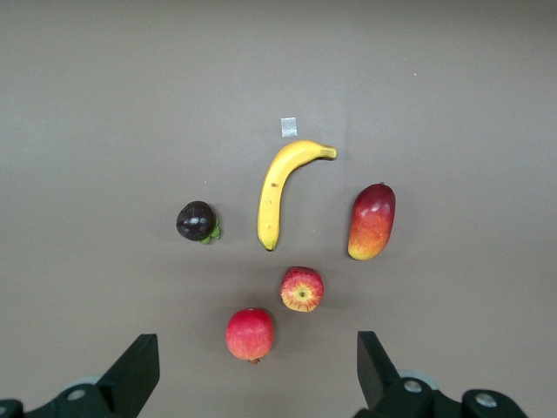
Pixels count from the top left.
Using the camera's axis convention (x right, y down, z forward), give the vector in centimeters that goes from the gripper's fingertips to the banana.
(4.3, -15.5, 35.1)

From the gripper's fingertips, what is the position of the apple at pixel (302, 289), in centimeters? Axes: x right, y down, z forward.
(4.2, 5.2, 33.8)

